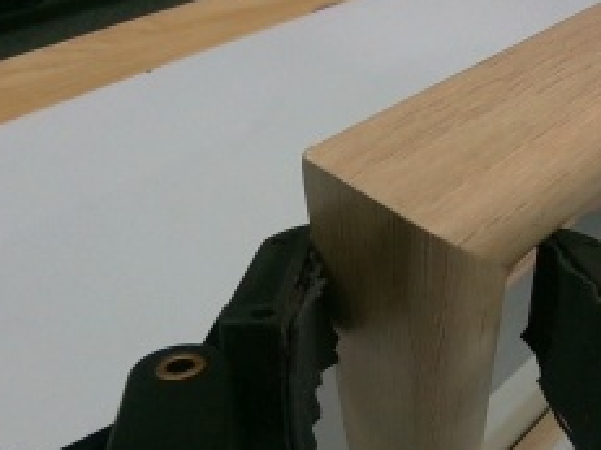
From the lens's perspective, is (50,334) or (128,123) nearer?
(50,334)

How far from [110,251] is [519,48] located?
0.18 meters

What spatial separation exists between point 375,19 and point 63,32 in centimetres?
147.3

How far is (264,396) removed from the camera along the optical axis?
0.08 metres

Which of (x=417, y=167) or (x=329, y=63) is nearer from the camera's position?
(x=417, y=167)

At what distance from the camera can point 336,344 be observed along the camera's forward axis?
0.338 ft

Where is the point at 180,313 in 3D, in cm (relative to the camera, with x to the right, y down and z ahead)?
(-4.2, 3.2, 20.9)

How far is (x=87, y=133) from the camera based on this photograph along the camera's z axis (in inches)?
11.20

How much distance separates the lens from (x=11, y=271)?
0.23 metres

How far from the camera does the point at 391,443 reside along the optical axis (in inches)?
4.16

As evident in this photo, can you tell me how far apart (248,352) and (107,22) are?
174.7 cm

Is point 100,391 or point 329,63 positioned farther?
point 329,63

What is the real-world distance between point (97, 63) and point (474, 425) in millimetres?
338

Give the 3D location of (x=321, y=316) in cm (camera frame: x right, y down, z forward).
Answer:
(0.4, 1.5, 9.3)

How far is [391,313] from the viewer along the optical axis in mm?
85

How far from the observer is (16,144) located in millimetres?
281

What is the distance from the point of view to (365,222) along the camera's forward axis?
80mm

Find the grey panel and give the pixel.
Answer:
[511, 321]
